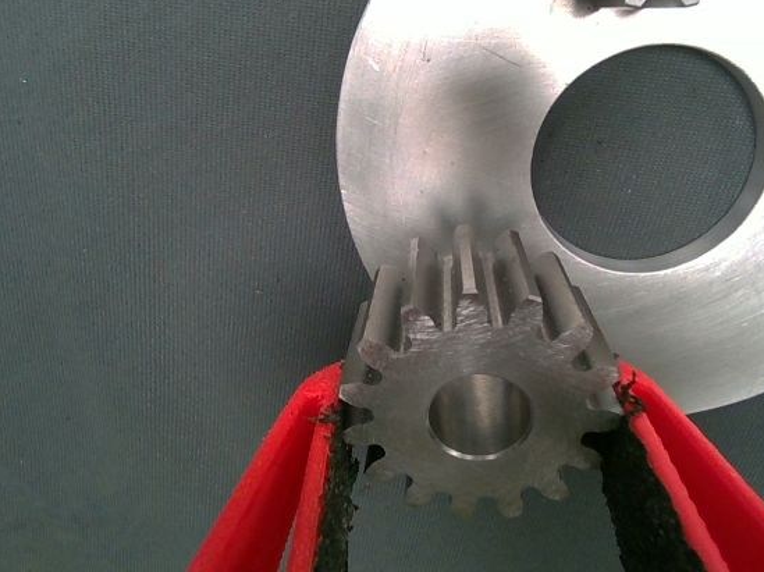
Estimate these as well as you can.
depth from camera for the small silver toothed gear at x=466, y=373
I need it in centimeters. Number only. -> 8
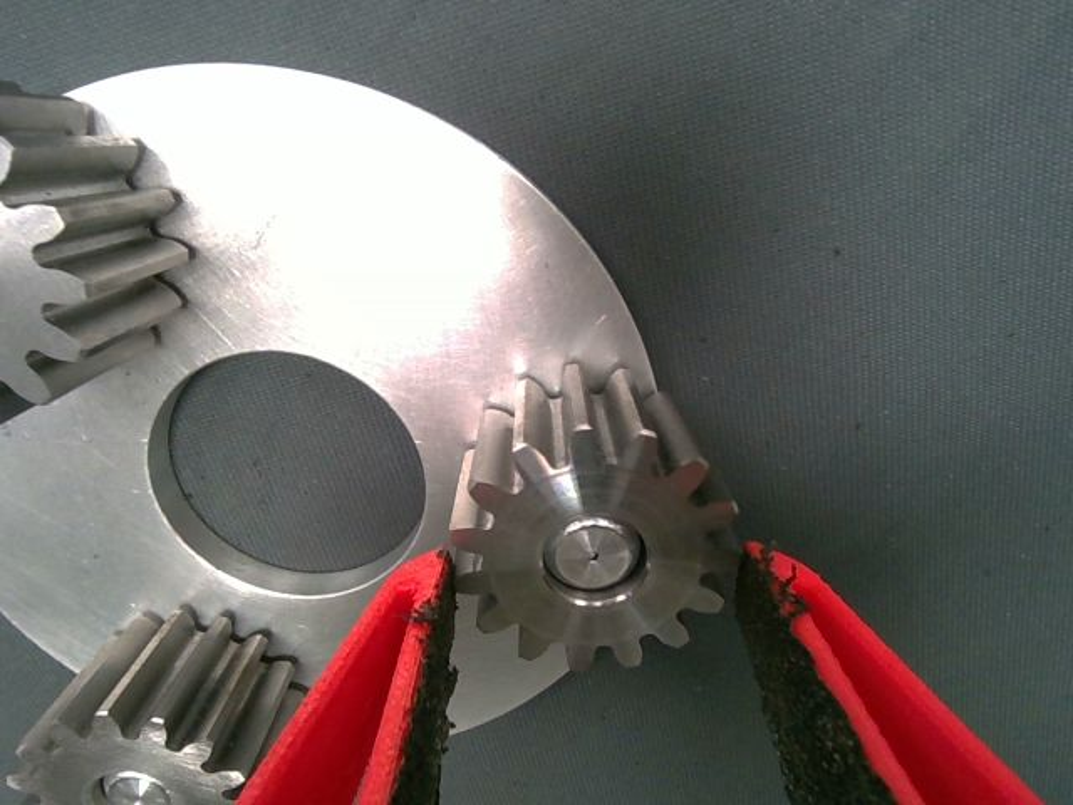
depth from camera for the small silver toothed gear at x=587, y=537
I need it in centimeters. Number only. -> 9
